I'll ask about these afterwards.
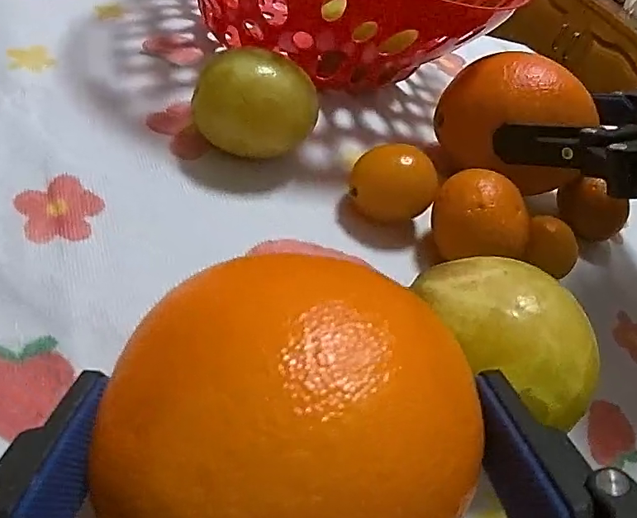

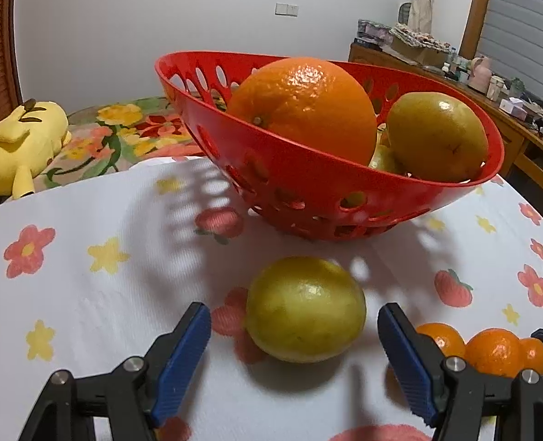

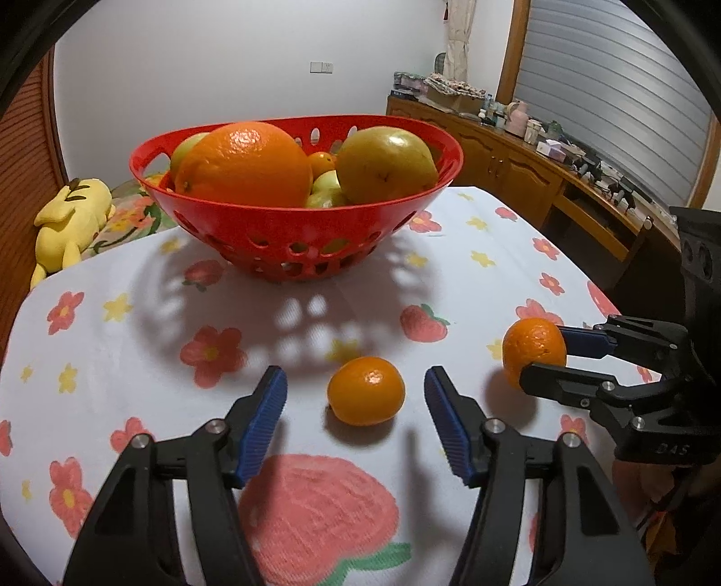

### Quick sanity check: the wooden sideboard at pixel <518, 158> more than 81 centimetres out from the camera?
yes

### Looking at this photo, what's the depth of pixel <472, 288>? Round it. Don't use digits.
twenty-two centimetres

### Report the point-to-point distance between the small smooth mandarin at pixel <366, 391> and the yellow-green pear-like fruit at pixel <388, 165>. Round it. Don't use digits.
twelve centimetres

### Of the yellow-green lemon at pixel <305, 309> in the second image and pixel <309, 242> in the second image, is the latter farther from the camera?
yes

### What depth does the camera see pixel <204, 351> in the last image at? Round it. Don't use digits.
fifteen centimetres

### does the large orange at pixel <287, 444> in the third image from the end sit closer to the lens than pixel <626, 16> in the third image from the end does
yes

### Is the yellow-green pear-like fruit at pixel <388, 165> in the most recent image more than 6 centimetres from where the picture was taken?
yes

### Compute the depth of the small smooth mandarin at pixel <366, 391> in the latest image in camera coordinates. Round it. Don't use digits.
twelve centimetres

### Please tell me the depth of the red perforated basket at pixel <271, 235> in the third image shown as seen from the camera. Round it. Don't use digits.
twelve centimetres

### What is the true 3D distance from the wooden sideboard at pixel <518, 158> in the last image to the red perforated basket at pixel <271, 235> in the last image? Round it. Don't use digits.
one hundred forty-nine centimetres

